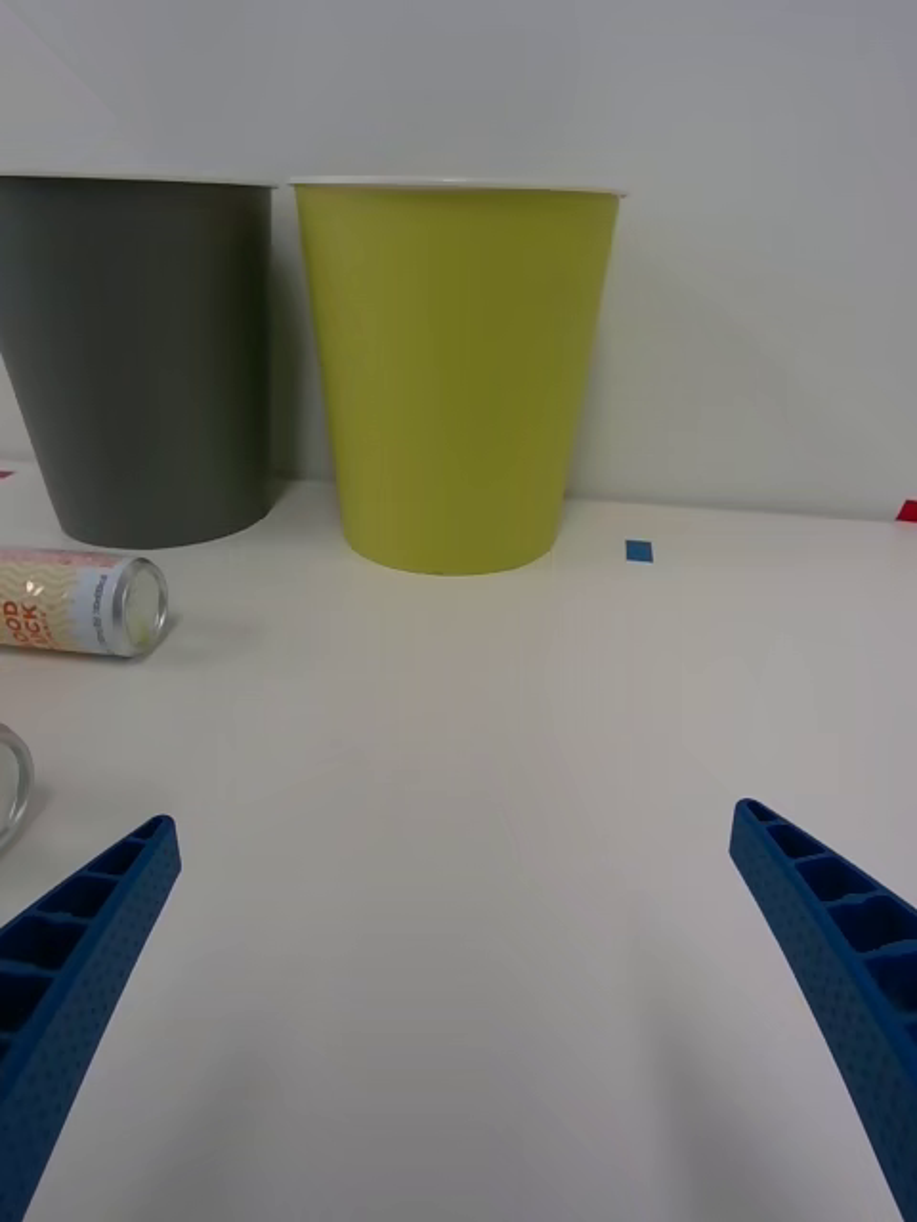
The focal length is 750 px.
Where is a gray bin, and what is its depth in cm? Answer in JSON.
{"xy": [144, 363], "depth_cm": 46.1}
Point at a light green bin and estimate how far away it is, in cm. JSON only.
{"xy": [461, 375], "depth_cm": 43.2}
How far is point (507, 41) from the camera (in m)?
0.50
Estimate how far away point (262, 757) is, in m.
0.33
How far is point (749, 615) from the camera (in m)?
0.46
